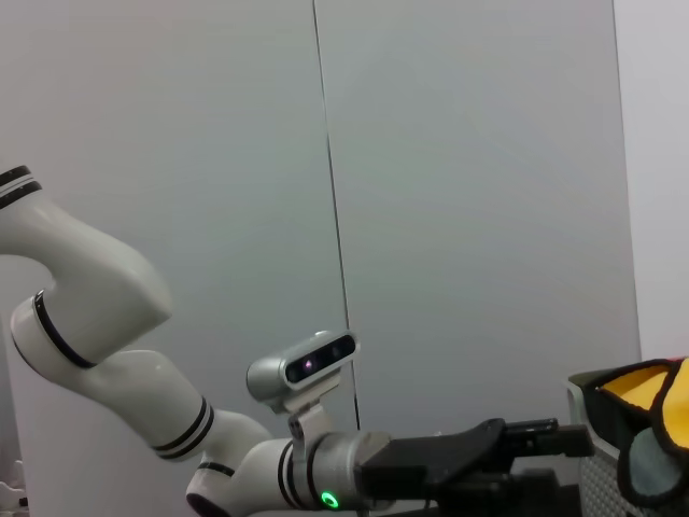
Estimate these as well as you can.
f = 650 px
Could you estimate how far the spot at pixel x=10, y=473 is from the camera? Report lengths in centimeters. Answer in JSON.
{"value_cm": 283.6}

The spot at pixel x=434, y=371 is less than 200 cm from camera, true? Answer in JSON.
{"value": true}

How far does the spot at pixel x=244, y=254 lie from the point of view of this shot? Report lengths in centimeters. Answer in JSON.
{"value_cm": 79.7}

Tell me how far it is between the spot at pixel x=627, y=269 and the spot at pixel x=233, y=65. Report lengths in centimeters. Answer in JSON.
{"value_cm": 57.2}

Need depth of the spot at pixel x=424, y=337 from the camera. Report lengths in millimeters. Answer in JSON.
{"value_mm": 834}

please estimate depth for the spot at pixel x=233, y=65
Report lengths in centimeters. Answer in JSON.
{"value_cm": 78.3}

